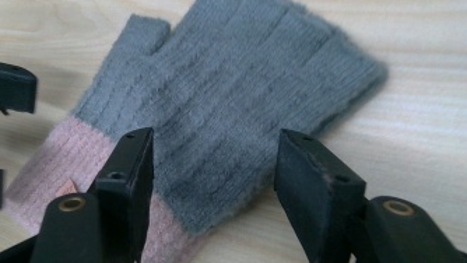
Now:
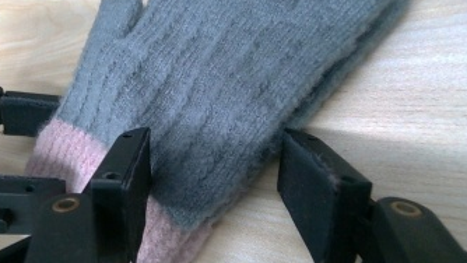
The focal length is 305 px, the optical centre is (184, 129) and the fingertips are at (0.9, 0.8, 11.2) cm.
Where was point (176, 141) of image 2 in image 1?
[188, 155]
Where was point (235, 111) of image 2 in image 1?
[248, 140]
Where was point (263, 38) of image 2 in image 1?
[276, 85]
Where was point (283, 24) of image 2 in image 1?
[293, 77]
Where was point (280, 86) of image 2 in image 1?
[287, 126]
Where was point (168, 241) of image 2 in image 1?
[176, 243]
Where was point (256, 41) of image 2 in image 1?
[270, 86]
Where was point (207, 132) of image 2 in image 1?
[220, 153]
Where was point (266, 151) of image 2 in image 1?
[266, 177]
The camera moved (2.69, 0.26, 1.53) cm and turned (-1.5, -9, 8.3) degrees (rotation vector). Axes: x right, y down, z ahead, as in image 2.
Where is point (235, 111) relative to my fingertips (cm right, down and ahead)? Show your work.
In image 1: (248, 140)
Lens distortion: small
Without the rotation = (248, 140) rotated by (1.5, 9, -8.3) degrees = (300, 119)
Parallax in x = 300 - 235 = 65 px
Pixels from centre = 300 - 184 = 116 px
Depth = (focal length * move right - pixels from centre * move ahead) / parallax = (305 * 2.69 - 116 * 1.53) / 65 = (820.45 - 177.48) / 65 = 642.97 / 65 = 9.9 cm
Right of the camera = (x - centre x) * depth / focal length = (235 - 184) * 9.9 / 305 = 1.7 cm
Down from the camera = (y - centre y) * depth / focal length = (111 - 129) * 9.9 / 305 = -0.6 cm
Offset = (right, down, depth) - fingertips = (1.7, -0.6, 9.9) - (0.9, 0.8, 11.2) = (0.8, -1.4, -1.3) cm
Would the fingertips close on that exact spot? maybe
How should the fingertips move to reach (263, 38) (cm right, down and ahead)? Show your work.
In image 1: (276, 85)
Lens distortion: small
Without the rotation = (276, 85) rotated by (1.5, 9, -8.3) degrees = (323, 57)
Parallax in x = 323 - 263 = 60 px
Pixels from centre = 323 - 184 = 139 px
Depth = (focal length * move right - pixels from centre * move ahead) / parallax = (305 * 2.69 - 139 * 1.53) / 60 = (820.45 - 212.67) / 60 = 607.78 / 60 = 10.1 cm
Right of the camera = (x - centre x) * depth / focal length = (263 - 184) * 10.1 / 305 = 2.6 cm
Down from the camera = (y - centre y) * depth / focal length = (38 - 129) * 10.1 / 305 = -3.0 cm
Offset = (right, down, depth) - fingertips = (2.6, -3.0, 10.1) - (0.9, 0.8, 11.2) = (1.7, -3.8, -1.1) cm
Would the fingertips close on that exact spot? no
